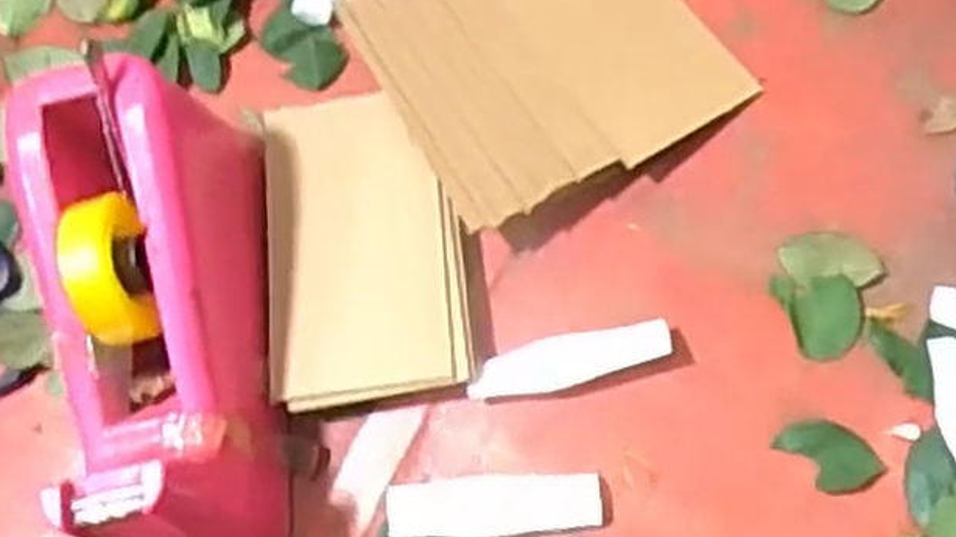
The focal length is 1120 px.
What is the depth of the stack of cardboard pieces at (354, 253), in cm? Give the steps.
Edges: (346, 97), (374, 399)
Physical span ≈ 13.6 cm
Span in pixels = √((374 − 346)² + (399 − 97)²) = 303 px
Distance from the camera = focal length × physical span ÷ span in pixels = 1120 × 13.6 ÷ 303 = 50.3 cm
